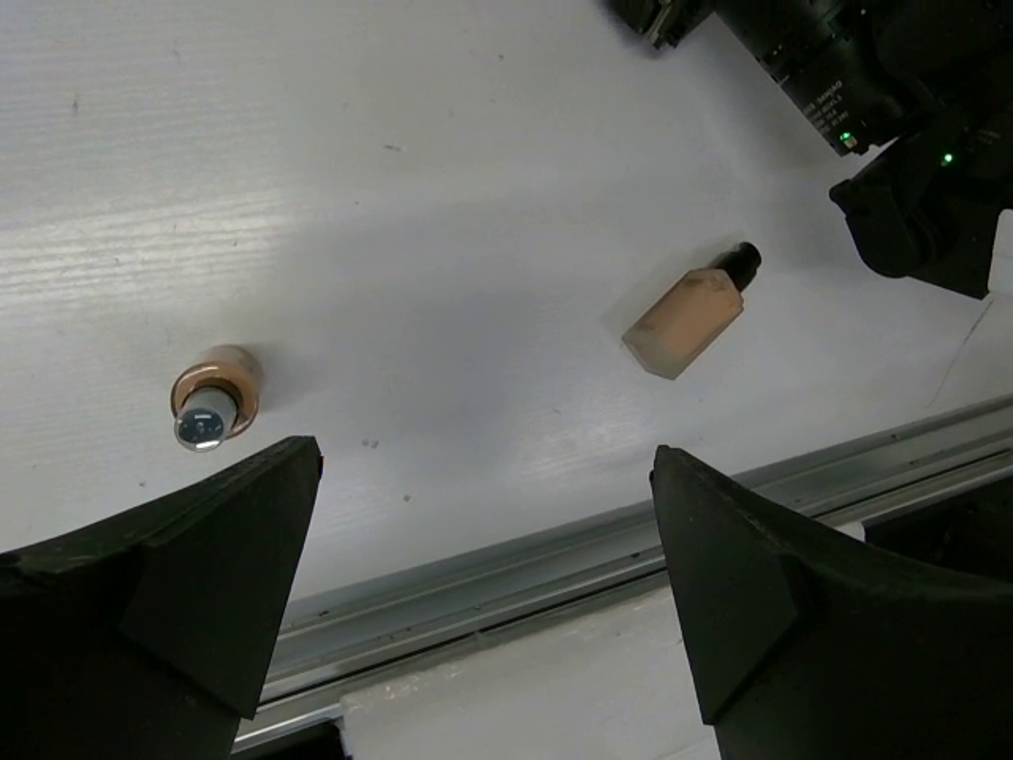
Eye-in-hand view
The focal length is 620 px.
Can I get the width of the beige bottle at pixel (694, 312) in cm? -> 4.0 centimeters
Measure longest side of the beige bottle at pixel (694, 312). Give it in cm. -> Maybe 10.0 centimeters.
